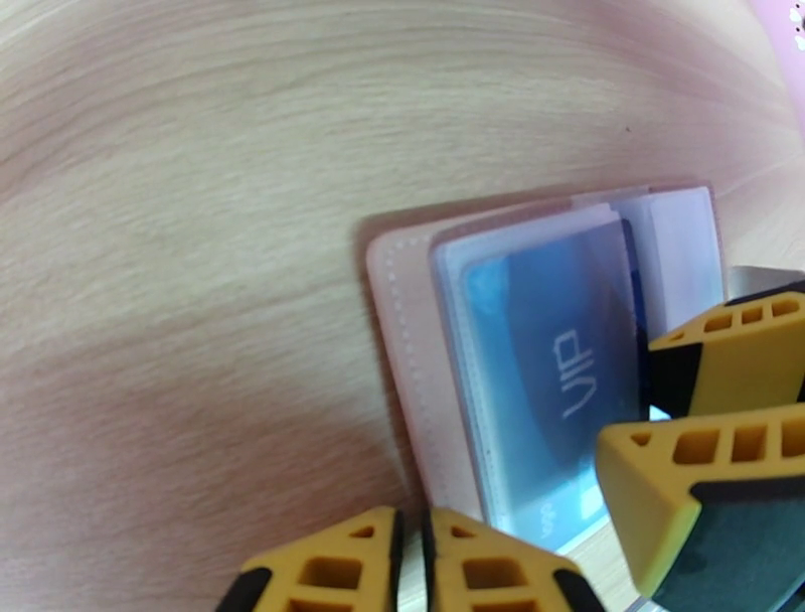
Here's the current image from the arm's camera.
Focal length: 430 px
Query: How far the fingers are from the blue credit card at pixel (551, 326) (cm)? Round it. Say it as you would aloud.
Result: six centimetres
